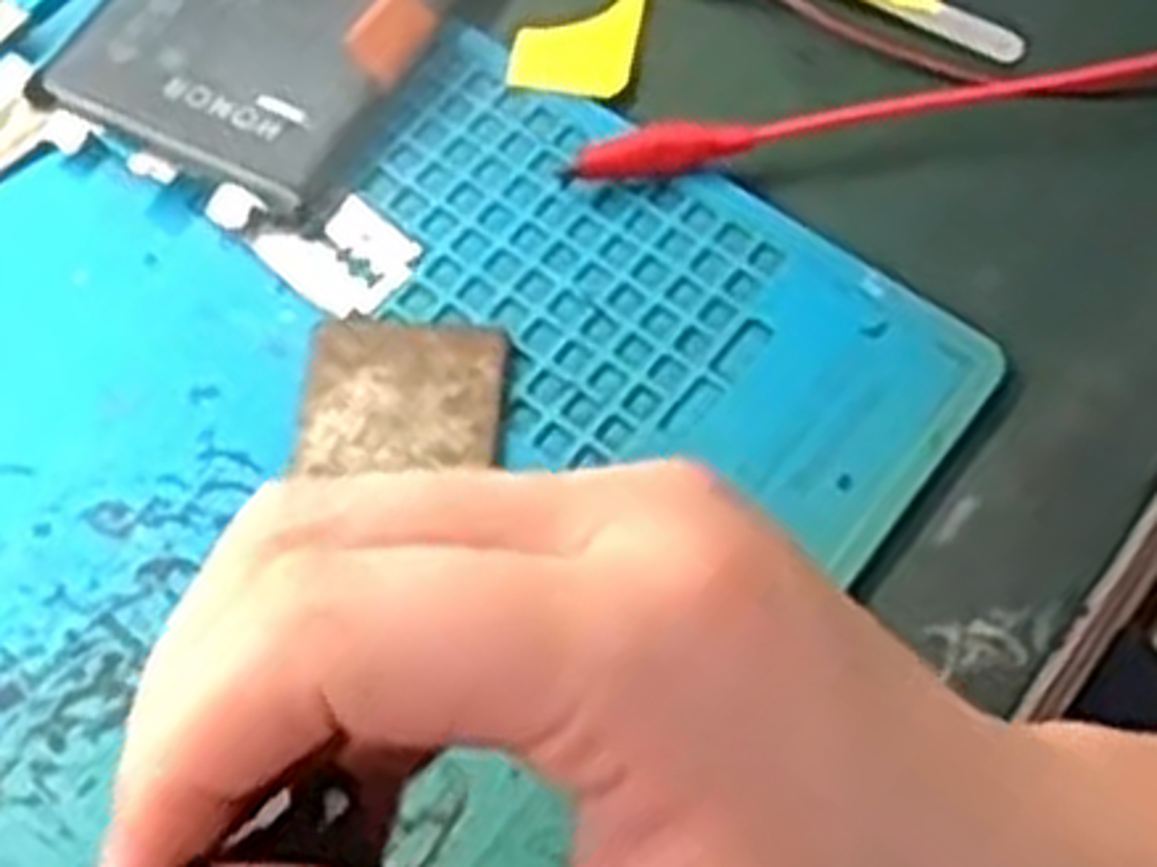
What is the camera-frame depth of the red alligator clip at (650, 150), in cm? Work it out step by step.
Edge pixels: (566, 170), (756, 134)
Physical span parallel to the image plane ≈ 3.9 cm
Span in the image = √((756 − 566)² + (170 − 134)²) = 193 px
Focal length ≈ 2040 px
Distance = focal length × physical span / span in the image = 2040 × 3.9 / 193 = 41.2 cm
